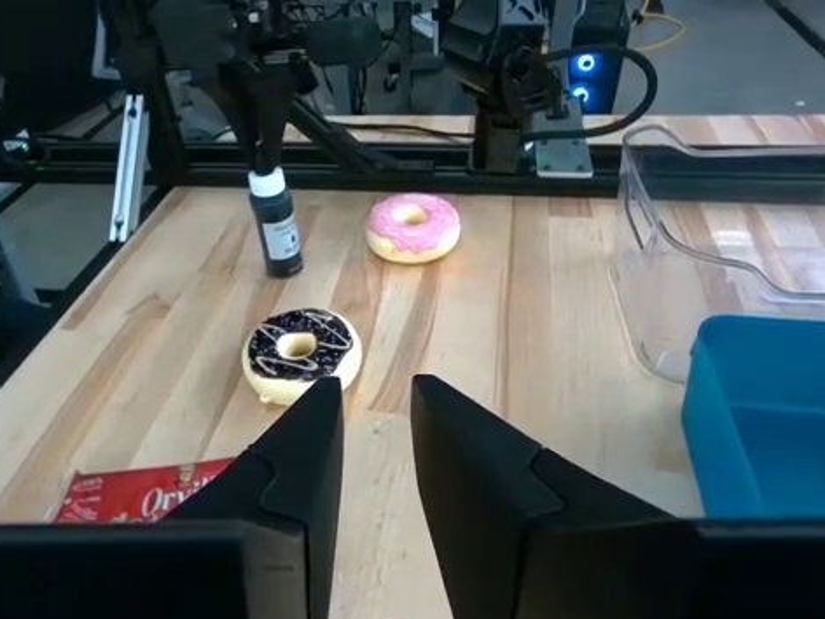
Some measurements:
(1) Determine whether the pink donut at [416, 233] is wider than 30 mm.
Solution: yep
(2) Could you estimate how far the small dark bottle at [270, 194] is from the camera?
Solution: I'd say 449 mm.
